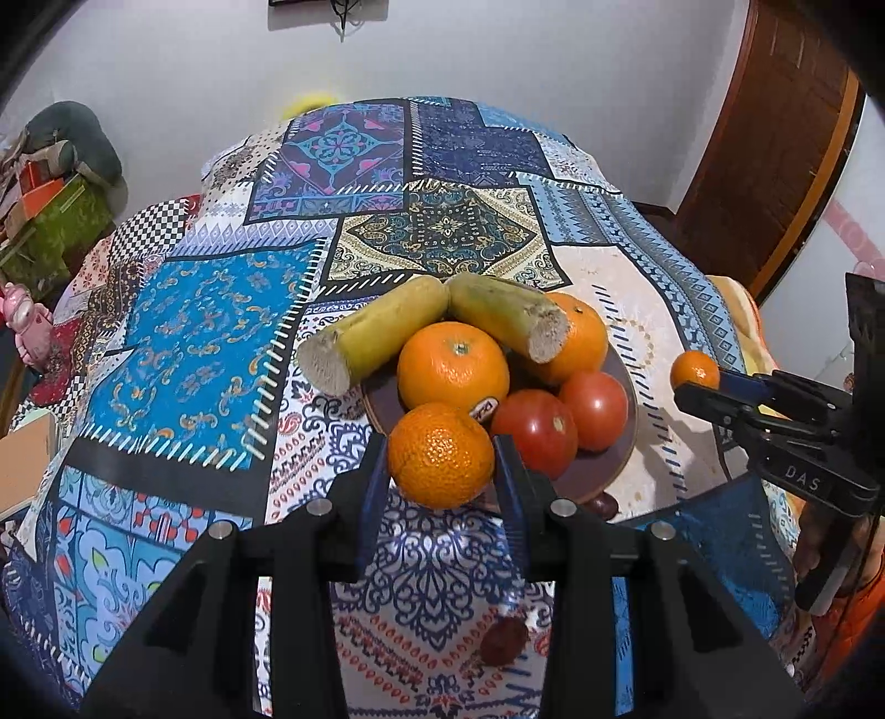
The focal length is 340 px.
1. In terms of the image's left and right, which way does the brown plate at x=623, y=443 go to reach the small mandarin? Format: JSON
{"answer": "left"}
2. Fingers open to 80 mm. Is the small mandarin too wide for them? Format: JSON
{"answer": false}
3. Answer farther or closer: relative to the camera, which way must the brown plate at x=623, y=443 move to reach the small mandarin? Format: JSON
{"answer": "closer"}
